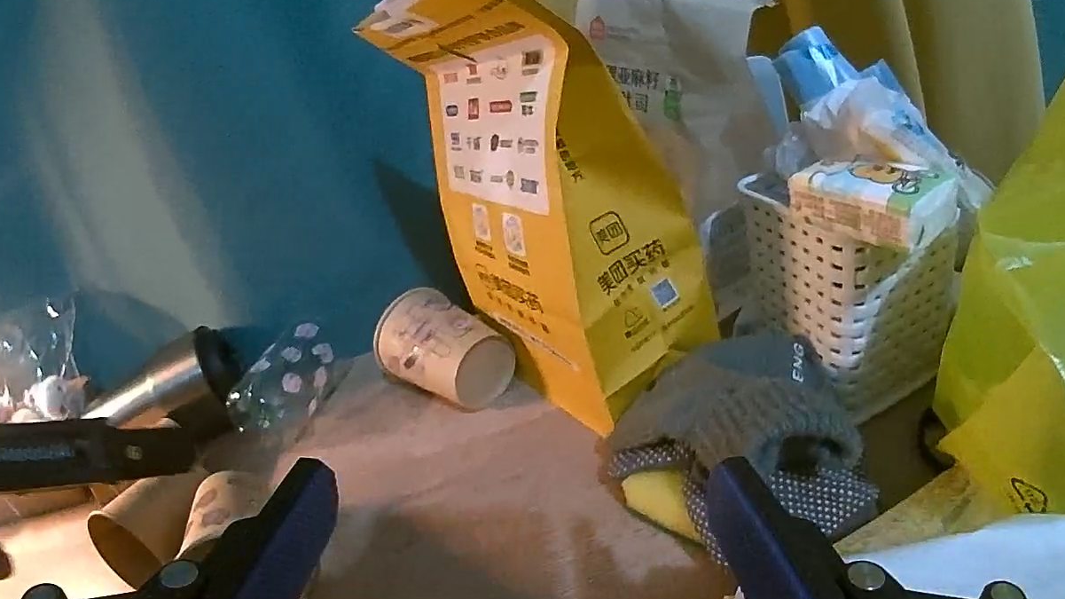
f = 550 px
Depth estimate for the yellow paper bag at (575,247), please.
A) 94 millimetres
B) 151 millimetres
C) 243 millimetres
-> C) 243 millimetres
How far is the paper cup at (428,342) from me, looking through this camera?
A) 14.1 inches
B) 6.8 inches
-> A) 14.1 inches
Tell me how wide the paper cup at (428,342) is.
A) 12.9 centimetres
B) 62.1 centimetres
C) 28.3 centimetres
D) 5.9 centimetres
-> D) 5.9 centimetres
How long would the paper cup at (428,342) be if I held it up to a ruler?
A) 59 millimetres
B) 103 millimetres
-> B) 103 millimetres
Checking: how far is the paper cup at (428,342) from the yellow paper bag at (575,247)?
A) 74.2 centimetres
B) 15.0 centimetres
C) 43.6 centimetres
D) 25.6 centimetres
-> B) 15.0 centimetres
